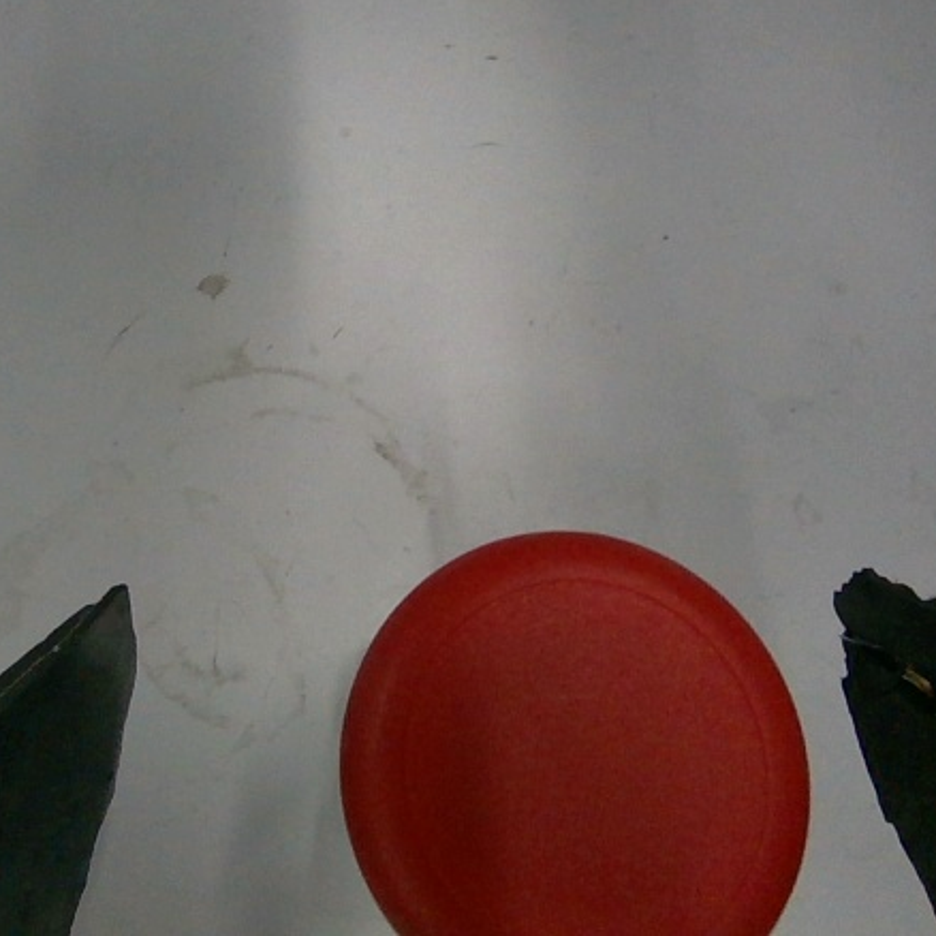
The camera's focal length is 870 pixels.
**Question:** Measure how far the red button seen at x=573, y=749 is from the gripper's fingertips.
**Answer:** ~2.8 cm.

